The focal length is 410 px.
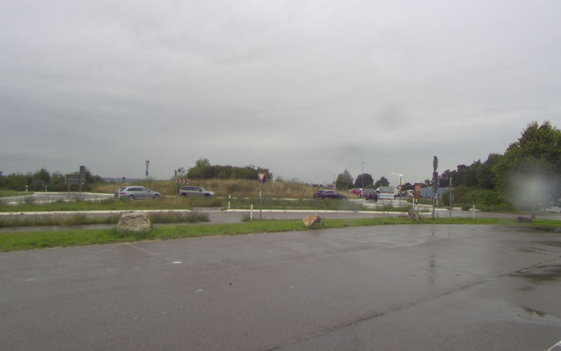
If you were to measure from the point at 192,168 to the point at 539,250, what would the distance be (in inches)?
2479

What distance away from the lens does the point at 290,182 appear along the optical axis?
59078mm

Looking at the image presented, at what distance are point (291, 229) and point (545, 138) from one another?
18.1 meters

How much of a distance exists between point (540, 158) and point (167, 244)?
856 inches

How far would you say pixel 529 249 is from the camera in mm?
10042

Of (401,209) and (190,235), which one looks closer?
(190,235)

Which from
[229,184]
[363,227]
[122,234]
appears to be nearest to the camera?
[122,234]

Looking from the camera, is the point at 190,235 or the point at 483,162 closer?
the point at 190,235

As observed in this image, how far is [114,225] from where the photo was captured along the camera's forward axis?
10.6m

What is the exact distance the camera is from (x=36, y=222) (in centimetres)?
2044

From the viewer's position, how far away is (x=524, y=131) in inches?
961

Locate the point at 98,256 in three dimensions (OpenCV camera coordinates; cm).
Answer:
(-343, 147, 753)

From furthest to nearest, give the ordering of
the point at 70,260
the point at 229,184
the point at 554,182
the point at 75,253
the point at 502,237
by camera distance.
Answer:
1. the point at 229,184
2. the point at 554,182
3. the point at 502,237
4. the point at 75,253
5. the point at 70,260

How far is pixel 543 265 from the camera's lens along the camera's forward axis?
26.4 feet

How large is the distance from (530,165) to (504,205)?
23646 mm

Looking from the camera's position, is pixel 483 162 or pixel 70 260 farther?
pixel 483 162

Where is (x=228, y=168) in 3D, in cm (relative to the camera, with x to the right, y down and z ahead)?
(-885, -107, 6809)

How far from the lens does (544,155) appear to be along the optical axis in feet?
75.6

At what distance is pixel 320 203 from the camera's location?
39.6 meters

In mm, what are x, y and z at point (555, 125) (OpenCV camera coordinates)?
(15728, -2721, 23776)

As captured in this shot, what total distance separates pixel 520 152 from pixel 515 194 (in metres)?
2.43

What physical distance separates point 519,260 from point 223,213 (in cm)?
2407

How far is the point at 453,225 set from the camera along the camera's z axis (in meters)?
16.1
